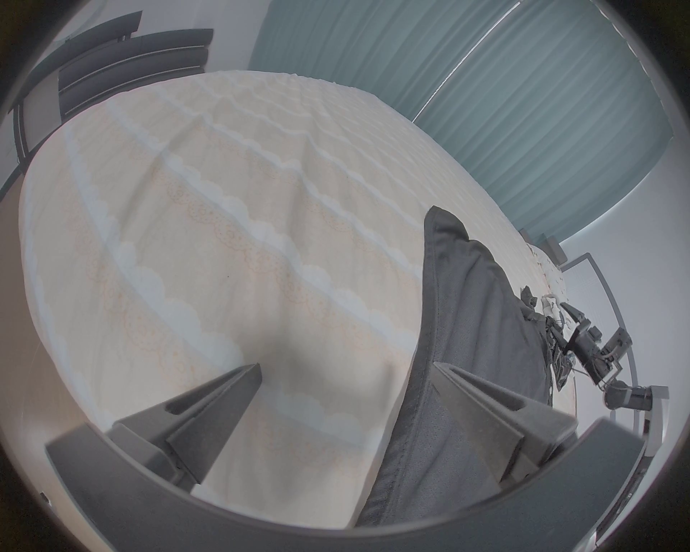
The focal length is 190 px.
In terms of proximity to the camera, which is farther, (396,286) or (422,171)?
(422,171)

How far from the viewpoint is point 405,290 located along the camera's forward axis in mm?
167

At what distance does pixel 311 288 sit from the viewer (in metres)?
0.123

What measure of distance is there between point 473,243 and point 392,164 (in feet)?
0.649

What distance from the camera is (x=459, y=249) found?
247mm

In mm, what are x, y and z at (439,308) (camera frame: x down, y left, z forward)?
(30, -87, 160)

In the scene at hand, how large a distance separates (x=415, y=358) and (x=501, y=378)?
0.528ft

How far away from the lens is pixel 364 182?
0.713 ft

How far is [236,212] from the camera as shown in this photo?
118 mm

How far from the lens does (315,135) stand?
22.3 centimetres

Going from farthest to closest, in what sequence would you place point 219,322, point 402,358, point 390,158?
1. point 390,158
2. point 402,358
3. point 219,322

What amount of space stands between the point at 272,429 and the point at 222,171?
0.612 feet

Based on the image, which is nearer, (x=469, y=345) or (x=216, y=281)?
(x=216, y=281)

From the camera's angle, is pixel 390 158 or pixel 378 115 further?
pixel 378 115

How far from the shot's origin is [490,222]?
50.9 centimetres

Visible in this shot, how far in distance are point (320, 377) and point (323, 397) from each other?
0.038ft

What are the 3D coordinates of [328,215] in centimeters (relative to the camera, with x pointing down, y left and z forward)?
(-5.4, 1.4, 16.2)

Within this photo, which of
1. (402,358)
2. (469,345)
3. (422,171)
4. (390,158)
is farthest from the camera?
(422,171)

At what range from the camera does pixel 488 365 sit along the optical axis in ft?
0.545

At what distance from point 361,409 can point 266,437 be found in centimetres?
5.8

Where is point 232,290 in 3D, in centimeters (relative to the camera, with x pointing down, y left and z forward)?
(0.8, 6.4, 9.7)

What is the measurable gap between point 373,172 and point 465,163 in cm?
147.3

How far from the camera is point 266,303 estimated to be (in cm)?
10.3
